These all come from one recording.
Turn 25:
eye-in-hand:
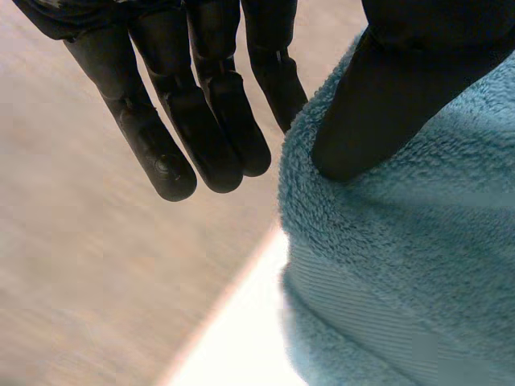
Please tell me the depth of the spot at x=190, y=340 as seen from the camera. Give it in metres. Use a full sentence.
Measured from the camera, the spot at x=190, y=340 is 0.533 m away.
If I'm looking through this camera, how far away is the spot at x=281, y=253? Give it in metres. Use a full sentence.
The scene depth at the spot at x=281, y=253 is 0.481 m.
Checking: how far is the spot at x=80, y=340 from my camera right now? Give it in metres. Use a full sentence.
From where the picture was taken, the spot at x=80, y=340 is about 0.488 m away.
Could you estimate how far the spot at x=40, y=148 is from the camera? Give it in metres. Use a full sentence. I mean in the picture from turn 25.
The spot at x=40, y=148 is at a depth of 0.468 m.
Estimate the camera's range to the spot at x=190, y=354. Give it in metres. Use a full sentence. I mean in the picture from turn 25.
Measured from the camera, the spot at x=190, y=354 is 0.501 m away.
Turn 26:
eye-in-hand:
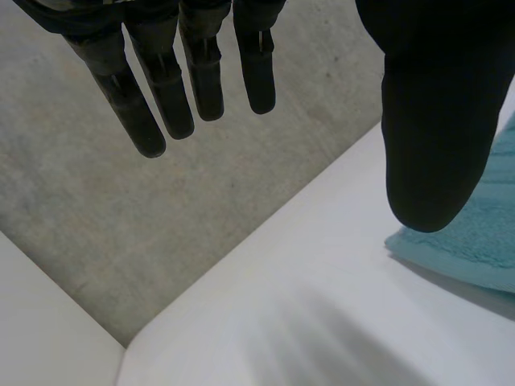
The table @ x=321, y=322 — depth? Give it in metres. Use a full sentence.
The distance from the camera to the table @ x=321, y=322 is 0.296 m.
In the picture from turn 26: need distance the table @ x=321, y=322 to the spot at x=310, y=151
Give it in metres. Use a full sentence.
The estimated distance from the spot at x=310, y=151 to the table @ x=321, y=322 is 0.438 m.
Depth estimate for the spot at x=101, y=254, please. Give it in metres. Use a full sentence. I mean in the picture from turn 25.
The spot at x=101, y=254 appears at a camera distance of 0.494 m.
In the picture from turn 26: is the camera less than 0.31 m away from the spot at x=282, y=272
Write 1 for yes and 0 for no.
0
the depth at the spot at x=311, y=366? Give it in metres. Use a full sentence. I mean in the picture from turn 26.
The camera is separated from the spot at x=311, y=366 by 0.258 m.
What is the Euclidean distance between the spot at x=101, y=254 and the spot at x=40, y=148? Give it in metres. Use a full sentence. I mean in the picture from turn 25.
The estimated distance from the spot at x=40, y=148 to the spot at x=101, y=254 is 0.182 m.
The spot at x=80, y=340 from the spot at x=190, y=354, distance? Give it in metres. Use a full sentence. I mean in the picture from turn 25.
The straight-line distance between the spot at x=80, y=340 and the spot at x=190, y=354 is 0.171 m.
